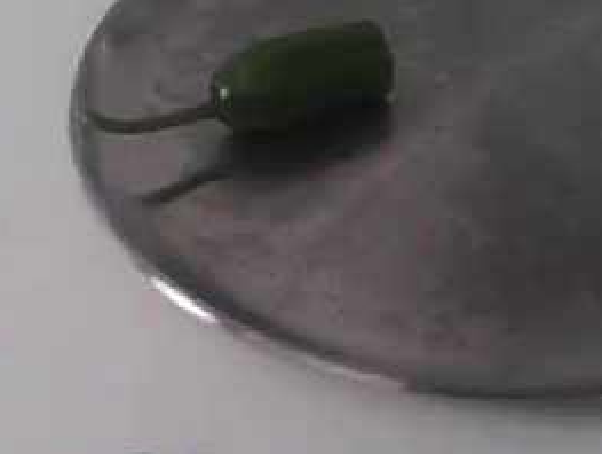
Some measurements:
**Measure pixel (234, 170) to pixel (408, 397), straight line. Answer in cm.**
9.6 centimeters.

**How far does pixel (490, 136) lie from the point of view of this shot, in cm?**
34.6 centimeters.

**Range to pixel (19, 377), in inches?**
11.1 inches.

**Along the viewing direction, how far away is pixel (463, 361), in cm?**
28.4 centimeters.

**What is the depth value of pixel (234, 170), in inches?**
13.3 inches.

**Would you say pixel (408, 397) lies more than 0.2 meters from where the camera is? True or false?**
True.

